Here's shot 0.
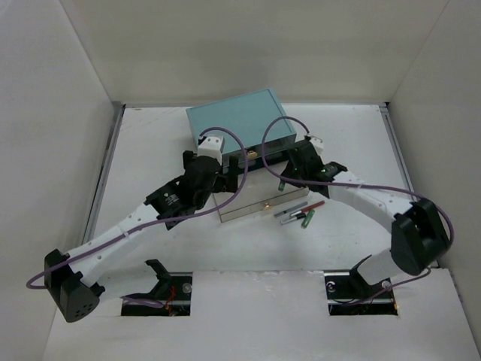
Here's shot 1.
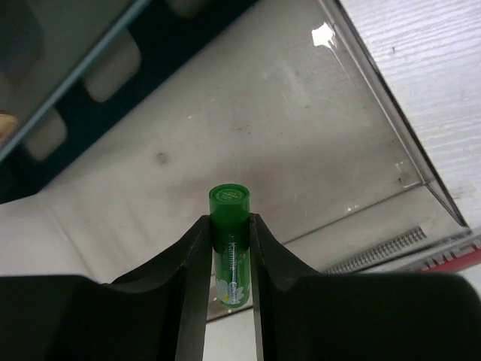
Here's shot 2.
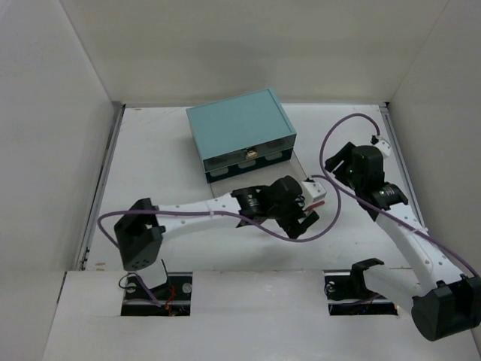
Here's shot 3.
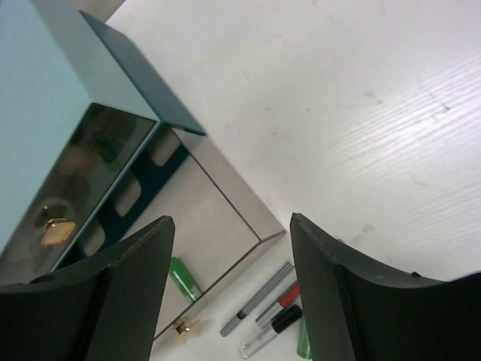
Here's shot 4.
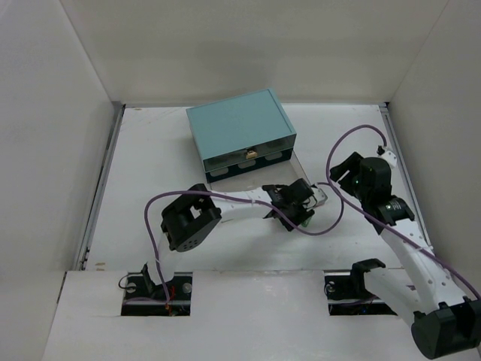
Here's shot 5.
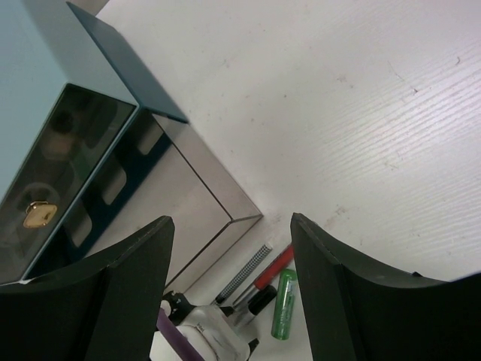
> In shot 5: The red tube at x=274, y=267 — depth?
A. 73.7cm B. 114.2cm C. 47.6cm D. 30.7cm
D.
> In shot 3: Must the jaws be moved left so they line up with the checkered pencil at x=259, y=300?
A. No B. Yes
A.
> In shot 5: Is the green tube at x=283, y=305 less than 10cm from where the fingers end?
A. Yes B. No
B.
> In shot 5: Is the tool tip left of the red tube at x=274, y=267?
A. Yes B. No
A.
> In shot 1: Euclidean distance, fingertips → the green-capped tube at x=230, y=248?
1.4cm.
